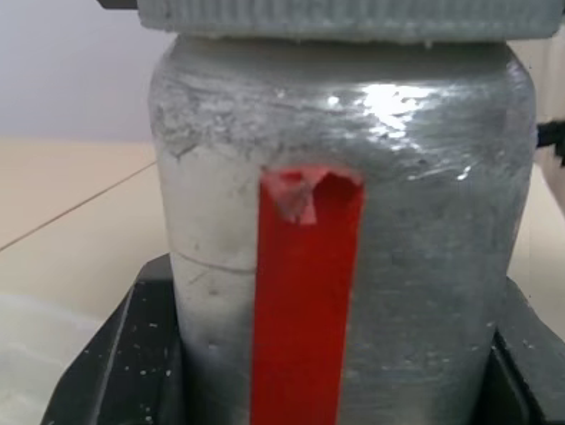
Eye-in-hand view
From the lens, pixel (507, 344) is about 6.8 centimetres away.
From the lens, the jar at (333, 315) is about 5.7 centimetres away.
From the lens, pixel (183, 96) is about 6.0 centimetres away.
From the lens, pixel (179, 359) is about 6.8 centimetres away.
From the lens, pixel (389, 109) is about 5.5 centimetres away.
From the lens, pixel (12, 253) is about 40.3 centimetres away.
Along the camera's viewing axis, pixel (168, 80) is 6.2 centimetres out.
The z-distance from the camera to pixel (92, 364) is 6.5 centimetres.
